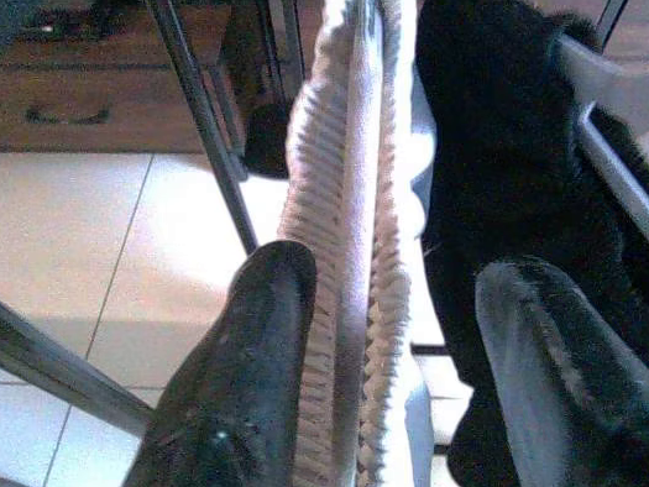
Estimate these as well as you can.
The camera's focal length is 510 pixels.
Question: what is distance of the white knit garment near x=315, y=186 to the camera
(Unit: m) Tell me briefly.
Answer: Estimated at 0.131 m.

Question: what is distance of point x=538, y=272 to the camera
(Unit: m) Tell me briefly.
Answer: Estimated at 0.083 m.

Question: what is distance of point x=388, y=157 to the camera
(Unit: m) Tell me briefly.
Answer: Estimated at 0.121 m.

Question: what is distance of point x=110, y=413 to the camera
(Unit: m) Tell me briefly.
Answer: Estimated at 0.366 m.

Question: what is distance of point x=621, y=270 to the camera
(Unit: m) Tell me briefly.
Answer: Estimated at 0.166 m.

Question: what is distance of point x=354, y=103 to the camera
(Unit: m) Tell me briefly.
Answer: Estimated at 0.128 m.

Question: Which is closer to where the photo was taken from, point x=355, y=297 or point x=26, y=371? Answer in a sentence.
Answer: The nearer one is point x=355, y=297.

